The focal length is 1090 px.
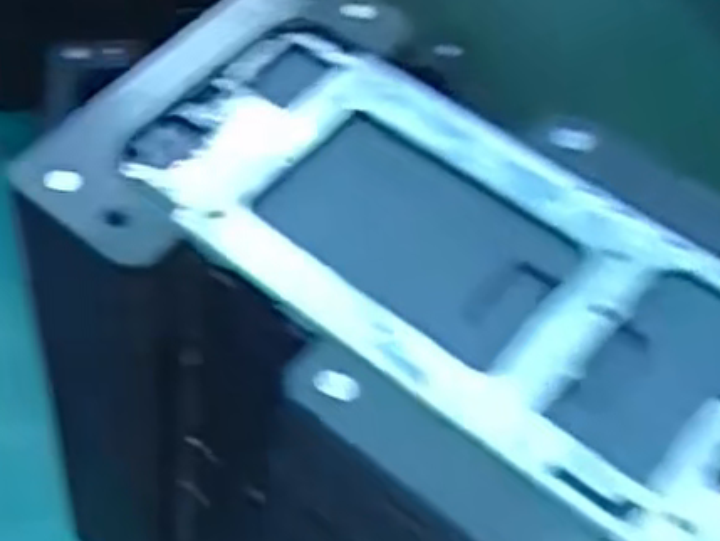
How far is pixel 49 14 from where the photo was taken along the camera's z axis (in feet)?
1.664

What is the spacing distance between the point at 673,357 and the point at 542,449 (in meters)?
0.040

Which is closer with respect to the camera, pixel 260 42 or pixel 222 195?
pixel 222 195

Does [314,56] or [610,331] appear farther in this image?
[314,56]

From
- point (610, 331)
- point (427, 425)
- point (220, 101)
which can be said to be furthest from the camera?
point (220, 101)

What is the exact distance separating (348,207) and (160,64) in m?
0.060

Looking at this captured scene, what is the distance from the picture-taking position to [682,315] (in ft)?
0.851

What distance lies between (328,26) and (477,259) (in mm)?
79

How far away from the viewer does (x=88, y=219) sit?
0.810ft

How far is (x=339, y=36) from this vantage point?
0.972 feet

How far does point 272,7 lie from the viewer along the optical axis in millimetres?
299

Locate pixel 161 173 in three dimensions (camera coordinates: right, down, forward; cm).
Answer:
(-4.8, -2.3, 26.0)

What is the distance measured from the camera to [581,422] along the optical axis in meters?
0.239

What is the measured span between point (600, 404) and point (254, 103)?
11.0 centimetres

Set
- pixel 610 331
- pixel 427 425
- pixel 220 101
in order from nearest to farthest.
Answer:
pixel 427 425 → pixel 610 331 → pixel 220 101

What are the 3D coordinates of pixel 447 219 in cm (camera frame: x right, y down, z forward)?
(1.9, -1.2, 26.7)

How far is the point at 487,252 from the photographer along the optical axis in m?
0.265

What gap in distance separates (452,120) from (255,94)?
0.162 ft

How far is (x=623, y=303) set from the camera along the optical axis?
0.257 meters

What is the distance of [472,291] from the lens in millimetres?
260

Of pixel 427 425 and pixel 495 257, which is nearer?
pixel 427 425

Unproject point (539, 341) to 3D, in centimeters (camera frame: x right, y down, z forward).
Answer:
(3.7, 1.5, 24.7)

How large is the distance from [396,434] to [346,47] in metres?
0.115
